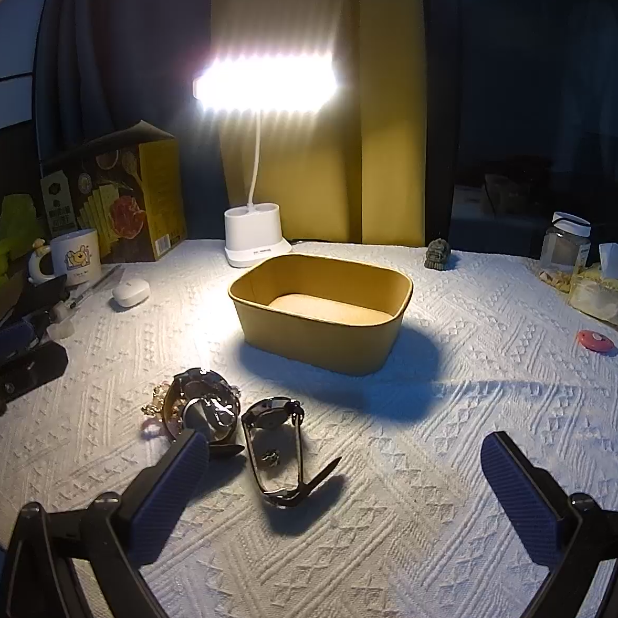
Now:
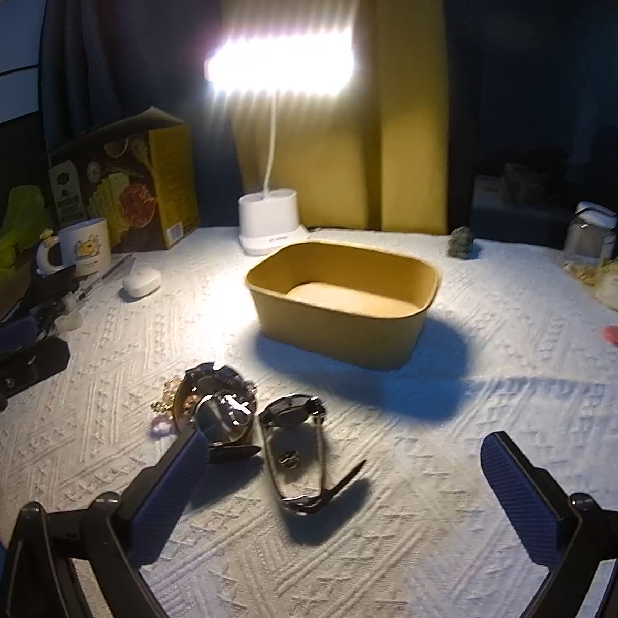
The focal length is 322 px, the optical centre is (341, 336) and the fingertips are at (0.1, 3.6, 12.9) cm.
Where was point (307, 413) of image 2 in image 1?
[287, 415]
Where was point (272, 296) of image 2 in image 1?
[255, 307]
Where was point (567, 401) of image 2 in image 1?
[538, 402]
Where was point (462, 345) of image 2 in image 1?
[435, 352]
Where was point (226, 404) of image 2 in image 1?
[212, 407]
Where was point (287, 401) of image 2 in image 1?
[268, 403]
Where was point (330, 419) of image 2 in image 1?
[308, 421]
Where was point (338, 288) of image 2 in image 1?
[317, 299]
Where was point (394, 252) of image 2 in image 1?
[372, 264]
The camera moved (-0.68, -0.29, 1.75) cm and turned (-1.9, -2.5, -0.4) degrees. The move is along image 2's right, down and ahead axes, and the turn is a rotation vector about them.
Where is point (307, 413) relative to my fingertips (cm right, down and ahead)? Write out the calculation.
Same point in image 1: (287, 415)
Lens distortion: small
Without the rotation = (287, 415) rotated by (1.9, 2.5, 0.4) degrees = (301, 403)
Parallax in y = 403 − 413 = -10 px
Pixels from centre = 403 − 336 = 67 px
Depth = (focal length × move down − pixels from centre × move ahead) / parallax = (322 × (-0.29) − 67 × 1.75) / (-10) = (-93.38 − 117.25) / (-10) = -210.63 / (-10) = 21.1 cm
Right of the camera = (x − centre x) × depth / focal length = (307 − 341) × 21.1 / 322 = -2.2 cm
Down from the camera = (y − centre y) × depth / focal length = (413 − 336) × 21.1 / 322 = 5.0 cm
From the fingertips = (right, down, depth) − fingertips = (-2.2, 5.0, 21.1) − (0.1, 3.6, 12.9) = (-2.3, 1.4, 8.2) cm
If I closed now, would that point be between the fingertips? no
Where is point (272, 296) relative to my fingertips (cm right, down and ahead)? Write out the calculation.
Same point in image 1: (255, 307)
Lens distortion: small
Without the rotation = (255, 307) rotated by (1.9, 2.5, 0.4) degrees = (270, 296)
Parallax in x = 270 − 272 = -2 px, too small to triangulate
Depth by eye ≈ 24.1 cm
Right of the camera ≈ -5.3 cm
Down from the camera ≈ -3.1 cm
From the fingertips = (right, down, depth) − fingertips = (-5.3, -3.1, 24.1) − (0.1, 3.6, 12.9) = (-5.4, -6.7, 11.2) cm
If I closed now, would that point be between the fingertips? no
